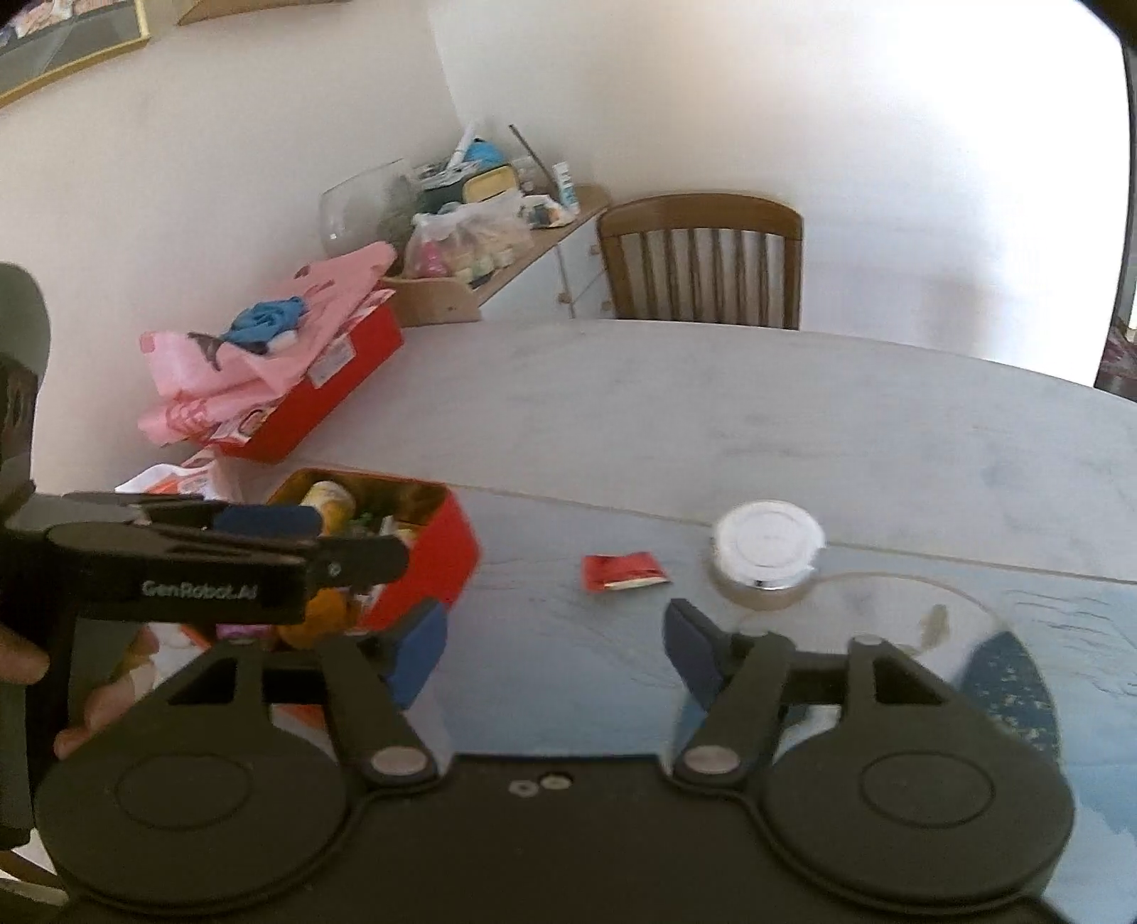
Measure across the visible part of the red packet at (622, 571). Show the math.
Real size ≈ 5.3 cm
Edge pixels: (582, 574), (662, 569)
Size in the image = √((662 - 582)² + (574 - 569)²) = 80 px
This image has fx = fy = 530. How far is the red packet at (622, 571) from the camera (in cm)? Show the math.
Depth = focal length · real size / size in the image = 530 · 5.3 / 80 = 35.1 cm
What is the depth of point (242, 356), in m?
0.439
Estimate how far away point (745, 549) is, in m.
0.319
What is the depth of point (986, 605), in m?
0.258
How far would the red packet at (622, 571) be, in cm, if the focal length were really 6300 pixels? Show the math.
Depth = focal length · real size / size in the image = 6300 · 5.3 / 80 = 417.4 cm
